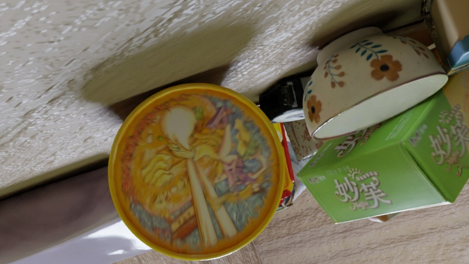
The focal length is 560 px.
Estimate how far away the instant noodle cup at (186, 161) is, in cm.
42.6
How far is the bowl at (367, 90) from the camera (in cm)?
44.5
